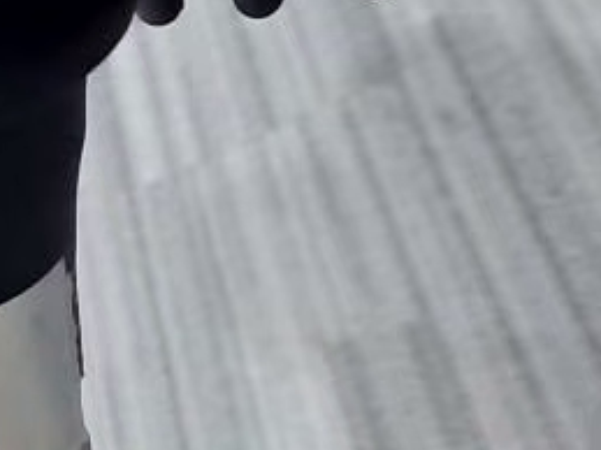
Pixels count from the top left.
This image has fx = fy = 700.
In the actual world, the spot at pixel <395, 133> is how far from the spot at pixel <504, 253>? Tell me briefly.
Roughly 128 mm in a straight line.
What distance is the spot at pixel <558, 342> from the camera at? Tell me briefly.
Around 544 mm.
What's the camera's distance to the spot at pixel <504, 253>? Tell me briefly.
567 mm or so.
